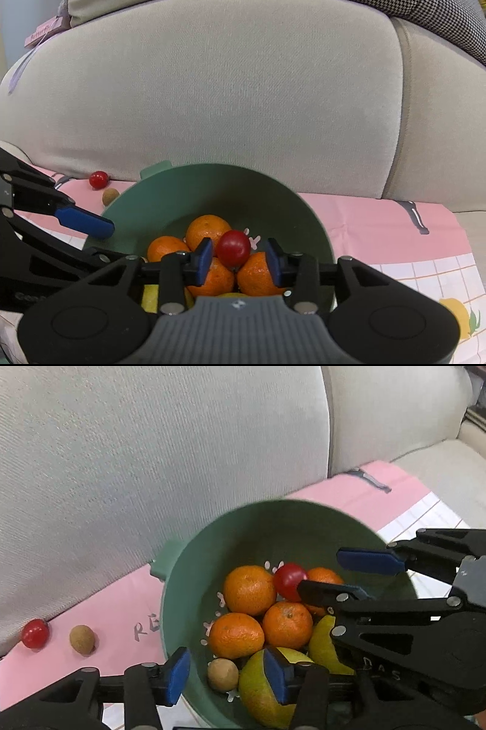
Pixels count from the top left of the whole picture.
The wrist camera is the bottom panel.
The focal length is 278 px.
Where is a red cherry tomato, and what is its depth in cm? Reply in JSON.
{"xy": [290, 581], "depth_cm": 21.6}
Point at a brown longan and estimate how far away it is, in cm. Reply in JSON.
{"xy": [222, 675], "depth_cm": 19.4}
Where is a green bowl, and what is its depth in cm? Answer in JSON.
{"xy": [188, 577], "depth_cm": 20.5}
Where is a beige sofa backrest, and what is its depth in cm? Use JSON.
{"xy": [114, 452], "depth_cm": 21.4}
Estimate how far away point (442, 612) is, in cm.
9.4
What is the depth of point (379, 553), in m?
0.159
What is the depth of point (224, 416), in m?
0.248
